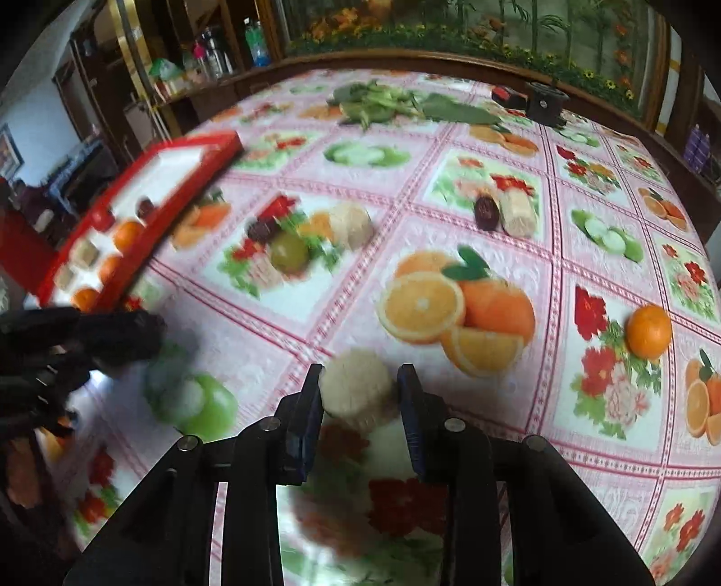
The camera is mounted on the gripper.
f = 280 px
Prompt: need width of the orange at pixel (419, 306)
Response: 5 cm

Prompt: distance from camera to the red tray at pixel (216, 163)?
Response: 24 cm

